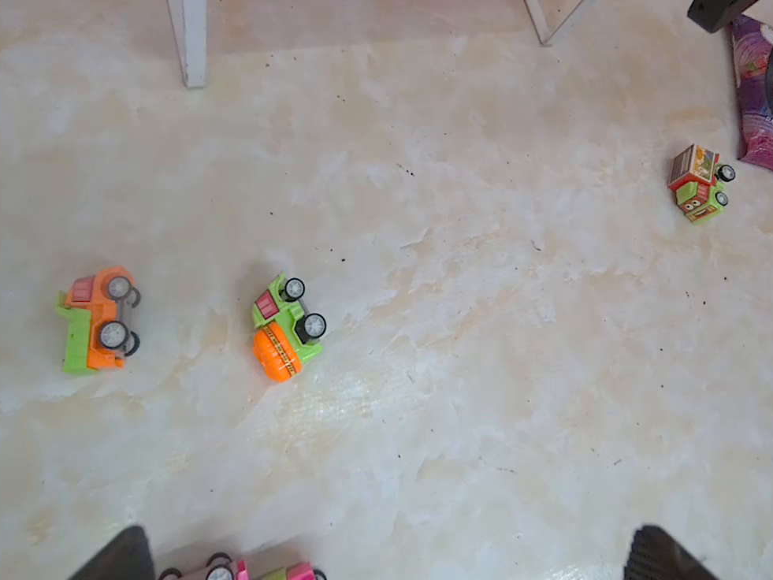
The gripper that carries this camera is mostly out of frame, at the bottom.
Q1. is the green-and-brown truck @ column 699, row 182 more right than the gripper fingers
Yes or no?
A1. yes

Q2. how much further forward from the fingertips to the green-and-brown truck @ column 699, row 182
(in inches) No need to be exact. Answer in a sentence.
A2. The forward distance from the fingertips along the gripper's pointing direction to the green-and-brown truck @ column 699, row 182 is 13 in.

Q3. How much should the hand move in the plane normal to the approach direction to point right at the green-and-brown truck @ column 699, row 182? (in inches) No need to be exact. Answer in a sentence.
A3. The alignment correction needed for the green-and-brown truck @ column 699, row 182 in the gripper's own frame is 10 in right and 2 in down.

